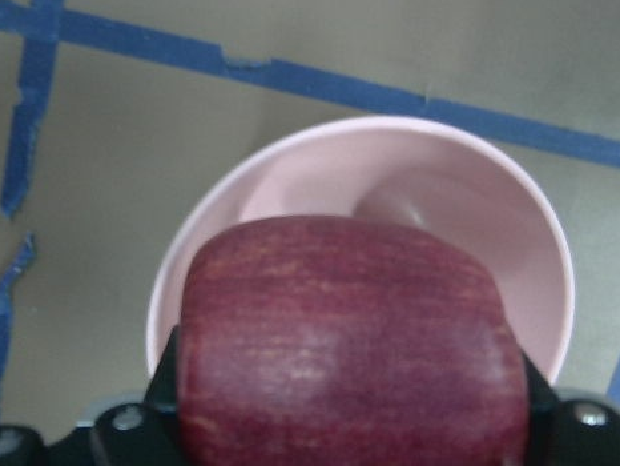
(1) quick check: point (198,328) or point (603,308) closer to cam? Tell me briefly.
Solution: Of point (198,328) and point (603,308), the lower depth value goes to point (198,328).
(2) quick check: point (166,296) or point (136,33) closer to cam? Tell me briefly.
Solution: Of point (166,296) and point (136,33), the lower depth value goes to point (166,296).
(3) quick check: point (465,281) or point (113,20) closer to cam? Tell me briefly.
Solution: Of point (465,281) and point (113,20), the lower depth value goes to point (465,281).
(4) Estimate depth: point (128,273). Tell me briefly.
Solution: Relative to the camera, point (128,273) sits at a depth of 8.4 inches.
